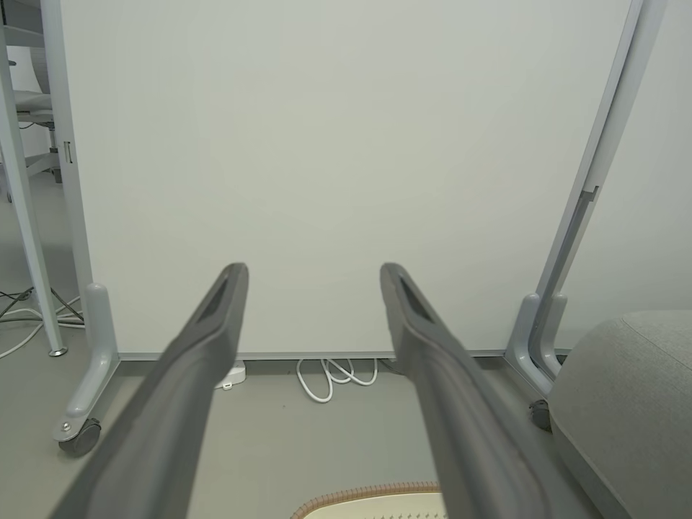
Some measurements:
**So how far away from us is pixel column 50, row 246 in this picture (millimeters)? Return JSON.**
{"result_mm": 1338}

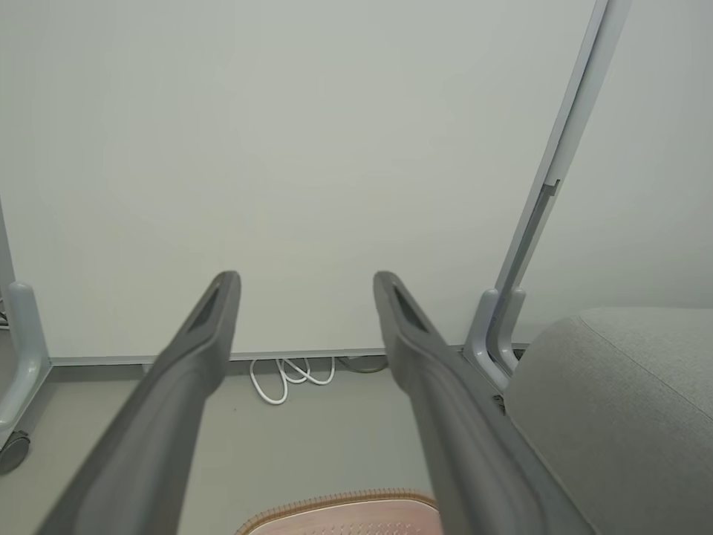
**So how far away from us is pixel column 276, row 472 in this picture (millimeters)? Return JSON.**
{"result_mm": 624}

